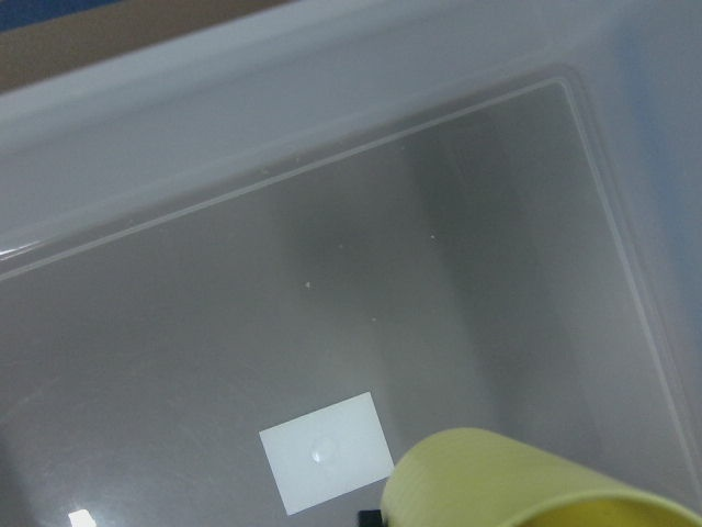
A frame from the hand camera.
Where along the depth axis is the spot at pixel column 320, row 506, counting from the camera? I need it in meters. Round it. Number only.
0.20
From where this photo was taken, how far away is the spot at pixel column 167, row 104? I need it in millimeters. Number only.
184
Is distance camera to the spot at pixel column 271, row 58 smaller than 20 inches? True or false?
True.
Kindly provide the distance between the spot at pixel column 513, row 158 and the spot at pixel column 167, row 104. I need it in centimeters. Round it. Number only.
13
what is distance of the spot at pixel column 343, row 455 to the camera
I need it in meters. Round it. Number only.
0.20
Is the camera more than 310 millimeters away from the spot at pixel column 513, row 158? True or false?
False.
